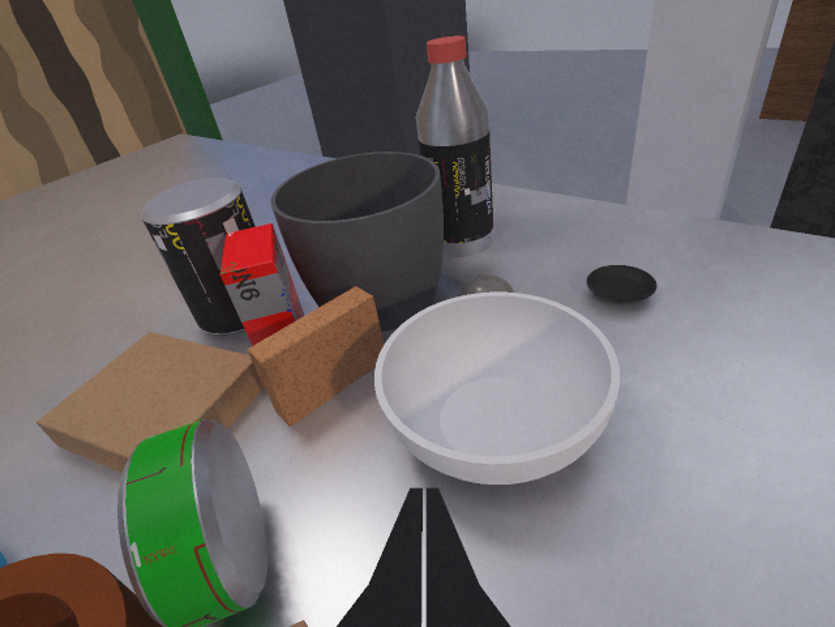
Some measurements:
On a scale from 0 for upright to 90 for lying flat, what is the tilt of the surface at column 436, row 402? 55°.
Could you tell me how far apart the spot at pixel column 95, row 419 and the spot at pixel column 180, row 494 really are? 16.4cm.
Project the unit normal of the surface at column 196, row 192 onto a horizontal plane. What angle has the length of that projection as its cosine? 90°.
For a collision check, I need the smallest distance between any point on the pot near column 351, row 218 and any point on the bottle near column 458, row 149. 1.8cm.
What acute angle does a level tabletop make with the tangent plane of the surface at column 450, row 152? 90°.
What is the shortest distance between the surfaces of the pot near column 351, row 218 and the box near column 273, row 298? 0.3cm.
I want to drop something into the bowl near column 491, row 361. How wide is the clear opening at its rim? 12.4cm.
